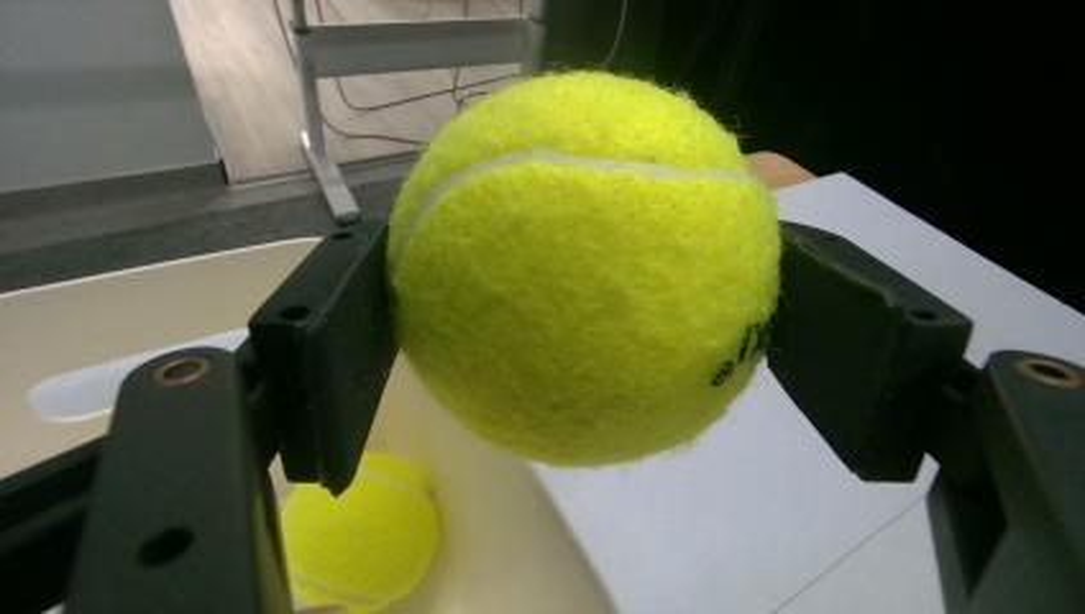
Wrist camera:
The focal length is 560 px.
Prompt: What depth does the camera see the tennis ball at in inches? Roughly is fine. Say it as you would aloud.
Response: Three inches.

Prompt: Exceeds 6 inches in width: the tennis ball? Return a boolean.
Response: False

